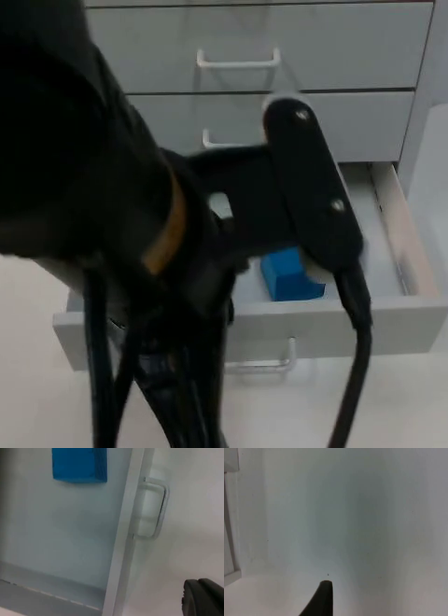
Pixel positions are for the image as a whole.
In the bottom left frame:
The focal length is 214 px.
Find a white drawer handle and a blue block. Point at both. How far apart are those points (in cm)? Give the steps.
White drawer handle: at (162, 510), depth ~ 26.3 cm
Blue block: at (79, 465), depth ~ 24.2 cm
Gap in the image plane ~ 10.9 cm
Depth gap = 26.3 - 24.2 = 2.1 cm
Straight-line distance = sqrt(gap in the image plane**2 + depth gap**2) = sqrt(10.9**2 + 2.1**2) = 11.1 cm
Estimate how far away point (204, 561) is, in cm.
25.2
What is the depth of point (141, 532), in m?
0.279
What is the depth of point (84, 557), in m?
0.313
